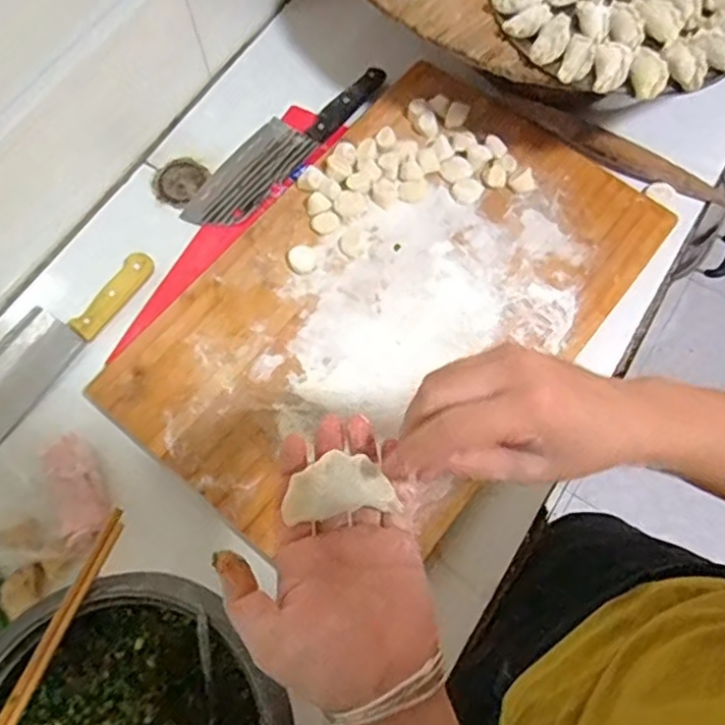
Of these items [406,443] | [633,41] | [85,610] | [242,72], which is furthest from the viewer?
[242,72]

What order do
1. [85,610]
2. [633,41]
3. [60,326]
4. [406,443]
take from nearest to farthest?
[406,443], [85,610], [633,41], [60,326]

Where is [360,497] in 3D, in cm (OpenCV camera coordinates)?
(-0.1, 7.0, 33.6)

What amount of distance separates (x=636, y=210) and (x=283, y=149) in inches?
16.59

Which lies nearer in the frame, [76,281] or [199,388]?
[199,388]

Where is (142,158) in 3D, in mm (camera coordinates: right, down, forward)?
(-268, -249, 787)

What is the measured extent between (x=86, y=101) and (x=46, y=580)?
0.511 metres

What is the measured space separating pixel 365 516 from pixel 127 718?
315 mm

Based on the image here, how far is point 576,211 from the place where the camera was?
73.9cm

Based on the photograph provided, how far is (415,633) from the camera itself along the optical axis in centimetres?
30.8

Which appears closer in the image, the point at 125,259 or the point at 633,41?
the point at 633,41

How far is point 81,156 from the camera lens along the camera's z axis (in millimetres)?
747

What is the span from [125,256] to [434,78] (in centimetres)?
42.9

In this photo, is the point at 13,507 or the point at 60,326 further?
the point at 60,326

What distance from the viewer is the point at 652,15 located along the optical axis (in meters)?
0.631

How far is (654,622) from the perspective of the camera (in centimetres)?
42.2

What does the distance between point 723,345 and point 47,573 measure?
4.762 ft

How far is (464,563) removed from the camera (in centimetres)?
63.2

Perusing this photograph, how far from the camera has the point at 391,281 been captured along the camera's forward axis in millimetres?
708

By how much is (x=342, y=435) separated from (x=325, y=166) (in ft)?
1.543

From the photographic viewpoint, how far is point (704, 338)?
1.490 m

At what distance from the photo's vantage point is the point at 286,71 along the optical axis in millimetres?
840

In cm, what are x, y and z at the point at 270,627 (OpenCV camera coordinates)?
(-4.3, 12.5, 30.4)
